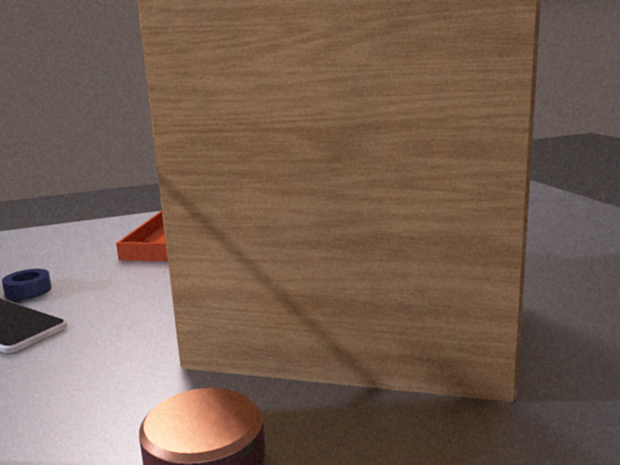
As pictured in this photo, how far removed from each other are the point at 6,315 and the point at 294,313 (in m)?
0.351

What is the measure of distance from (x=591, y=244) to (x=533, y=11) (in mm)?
501

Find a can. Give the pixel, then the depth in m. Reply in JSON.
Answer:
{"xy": [204, 430], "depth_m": 0.428}

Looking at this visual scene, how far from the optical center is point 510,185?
0.460 meters

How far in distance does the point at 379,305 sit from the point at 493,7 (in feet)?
0.758

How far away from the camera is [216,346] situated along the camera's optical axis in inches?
22.14

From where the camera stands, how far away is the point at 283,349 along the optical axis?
54.6 cm

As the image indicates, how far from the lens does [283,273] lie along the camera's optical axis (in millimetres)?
525

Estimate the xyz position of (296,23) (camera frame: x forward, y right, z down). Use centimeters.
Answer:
(46.1, -1.0, -14.9)

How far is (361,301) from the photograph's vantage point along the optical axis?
51.5cm

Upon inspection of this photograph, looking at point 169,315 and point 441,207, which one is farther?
point 169,315

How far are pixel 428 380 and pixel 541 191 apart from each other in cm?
68.5

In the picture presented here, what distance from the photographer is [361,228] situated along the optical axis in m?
0.497

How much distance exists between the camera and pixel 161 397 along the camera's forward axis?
534mm

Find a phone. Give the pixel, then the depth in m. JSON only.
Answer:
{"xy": [0, 324], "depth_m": 0.665}

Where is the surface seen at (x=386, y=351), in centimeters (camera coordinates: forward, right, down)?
(52.3, 6.1, 9.6)

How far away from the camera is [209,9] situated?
18.63 inches

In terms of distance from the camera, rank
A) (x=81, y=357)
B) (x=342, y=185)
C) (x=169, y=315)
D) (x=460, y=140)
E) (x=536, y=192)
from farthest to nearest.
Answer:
(x=536, y=192) > (x=169, y=315) > (x=81, y=357) > (x=342, y=185) > (x=460, y=140)

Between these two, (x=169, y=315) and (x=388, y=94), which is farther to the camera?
(x=169, y=315)
